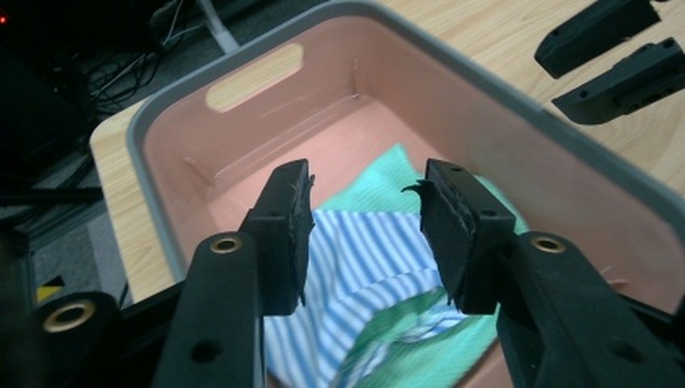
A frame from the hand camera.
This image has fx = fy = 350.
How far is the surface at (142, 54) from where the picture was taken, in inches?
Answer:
around 62.2 in
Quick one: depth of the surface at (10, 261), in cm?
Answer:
around 108.6 cm
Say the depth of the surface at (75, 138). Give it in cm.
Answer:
around 129.4 cm
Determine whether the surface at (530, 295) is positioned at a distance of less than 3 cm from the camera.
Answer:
no
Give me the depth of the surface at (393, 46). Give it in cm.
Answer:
around 25.2 cm
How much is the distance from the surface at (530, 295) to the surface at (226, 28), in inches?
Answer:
around 72.3 in
